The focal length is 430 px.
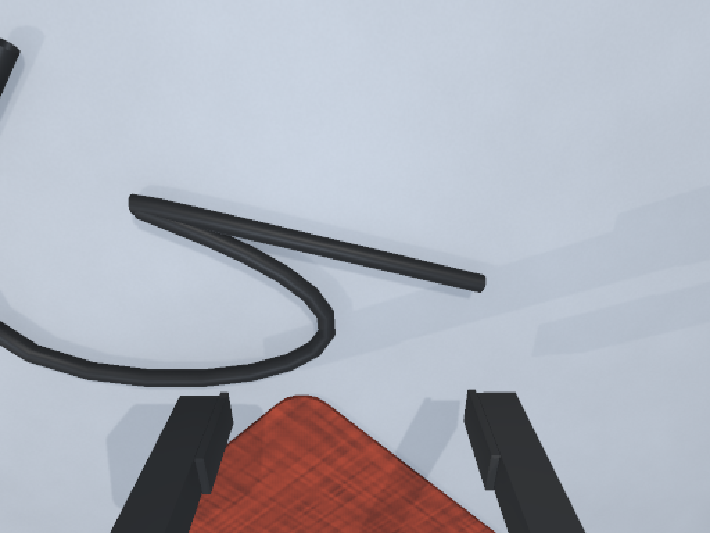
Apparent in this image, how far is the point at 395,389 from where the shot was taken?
0.154m

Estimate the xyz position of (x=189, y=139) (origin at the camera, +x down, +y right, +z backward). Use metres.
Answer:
(-0.034, -0.044, -0.114)

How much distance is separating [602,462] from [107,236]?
20.2 cm

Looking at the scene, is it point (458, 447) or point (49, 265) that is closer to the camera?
point (49, 265)

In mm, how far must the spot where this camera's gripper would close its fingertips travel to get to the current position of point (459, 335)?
44

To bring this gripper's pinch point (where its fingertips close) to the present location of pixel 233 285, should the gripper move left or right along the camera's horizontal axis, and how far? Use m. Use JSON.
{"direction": "left", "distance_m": 0.036}

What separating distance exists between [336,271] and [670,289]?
0.111m

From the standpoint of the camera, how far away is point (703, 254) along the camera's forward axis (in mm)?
138

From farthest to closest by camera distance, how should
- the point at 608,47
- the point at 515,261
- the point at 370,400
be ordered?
the point at 370,400, the point at 515,261, the point at 608,47

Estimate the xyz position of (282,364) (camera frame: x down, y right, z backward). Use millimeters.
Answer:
(32, -24, -140)

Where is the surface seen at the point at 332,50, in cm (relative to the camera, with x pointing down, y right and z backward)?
(-5.4, -0.6, -10.7)

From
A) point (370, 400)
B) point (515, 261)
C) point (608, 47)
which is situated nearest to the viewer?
point (608, 47)

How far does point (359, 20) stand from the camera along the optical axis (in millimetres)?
104

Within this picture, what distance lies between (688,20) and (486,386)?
12.2 centimetres

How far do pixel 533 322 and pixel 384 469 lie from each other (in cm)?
8.1

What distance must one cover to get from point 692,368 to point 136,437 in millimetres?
206

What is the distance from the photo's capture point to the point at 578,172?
0.124 metres

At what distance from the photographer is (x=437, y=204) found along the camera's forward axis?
0.126 metres

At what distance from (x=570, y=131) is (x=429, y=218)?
0.148ft

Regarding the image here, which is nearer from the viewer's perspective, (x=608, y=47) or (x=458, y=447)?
(x=608, y=47)

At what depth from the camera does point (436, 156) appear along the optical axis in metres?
0.119

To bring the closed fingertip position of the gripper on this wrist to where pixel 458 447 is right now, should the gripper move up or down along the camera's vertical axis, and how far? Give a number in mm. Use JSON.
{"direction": "down", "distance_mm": 28}

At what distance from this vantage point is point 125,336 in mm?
138

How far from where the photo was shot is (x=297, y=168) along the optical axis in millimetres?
119

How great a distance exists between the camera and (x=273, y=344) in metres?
0.143

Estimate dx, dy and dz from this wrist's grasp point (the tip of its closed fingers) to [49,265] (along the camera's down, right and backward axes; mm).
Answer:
(-43, -88, 5)
